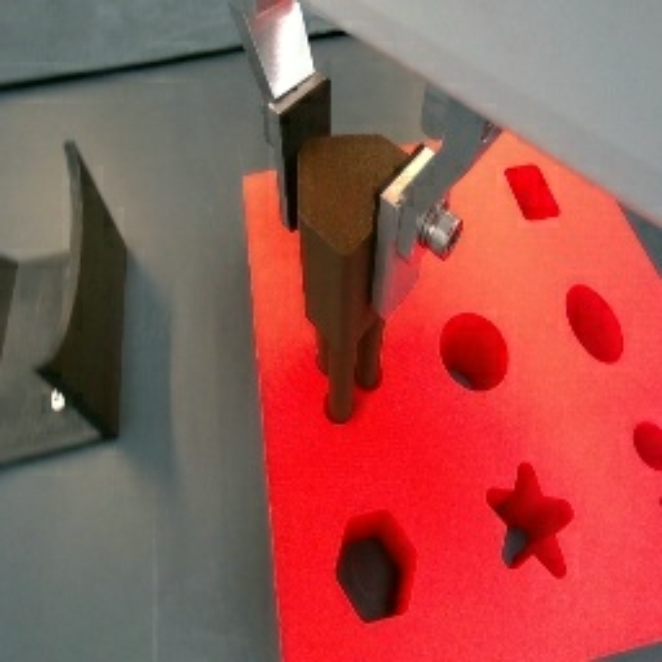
Prompt: Measure how far the spot at pixel x=572, y=409 and the spot at pixel x=502, y=303 are from each other. Answer in centimetres.
Response: 5.3 cm

Prompt: The spot at pixel x=430, y=526 is how far from the camera in centimetres?
Response: 17.9 cm

Prompt: Measure how far the spot at pixel x=430, y=526 and the spot at pixel x=213, y=244 are from each other. Answer in centimetres.
Response: 21.8 cm

Prompt: At what distance from the camera does the spot at pixel x=213, y=244 appear in centimetres?
Response: 30.9 cm

